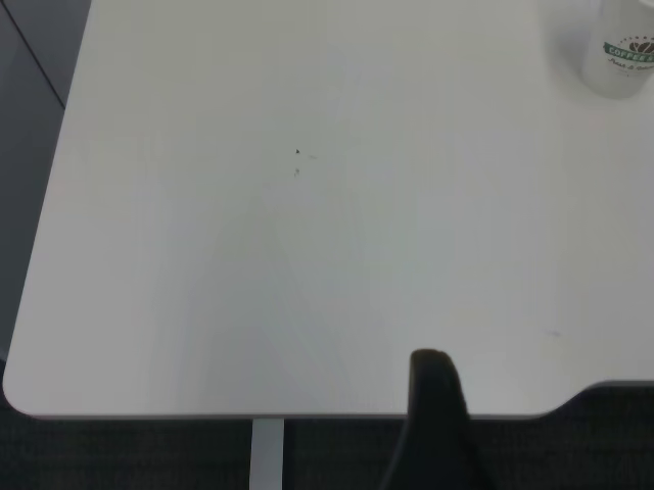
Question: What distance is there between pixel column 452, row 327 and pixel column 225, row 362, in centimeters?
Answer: Roughly 18.8 centimeters.

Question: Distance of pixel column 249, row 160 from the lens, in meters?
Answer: Roughly 0.593 meters.

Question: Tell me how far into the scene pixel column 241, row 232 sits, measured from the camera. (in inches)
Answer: Roughly 22.1 inches.

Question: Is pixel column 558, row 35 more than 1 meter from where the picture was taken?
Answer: Nope.

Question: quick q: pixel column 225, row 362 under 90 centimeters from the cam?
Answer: Yep.

